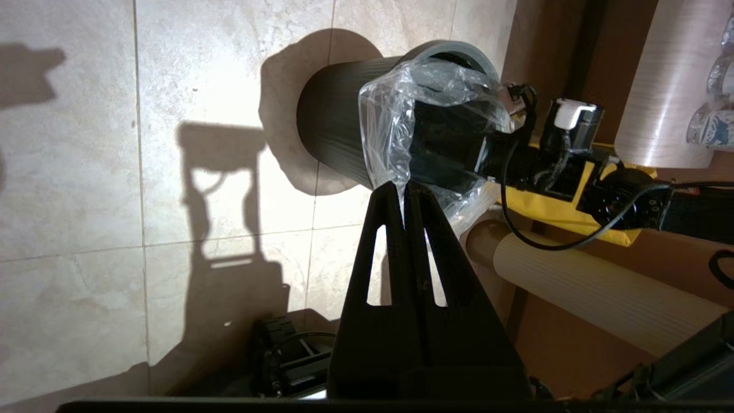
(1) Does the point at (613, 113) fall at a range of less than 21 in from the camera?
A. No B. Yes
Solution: A
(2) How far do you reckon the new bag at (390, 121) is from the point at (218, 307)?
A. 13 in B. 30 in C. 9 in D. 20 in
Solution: D
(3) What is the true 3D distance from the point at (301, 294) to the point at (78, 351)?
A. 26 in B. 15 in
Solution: B
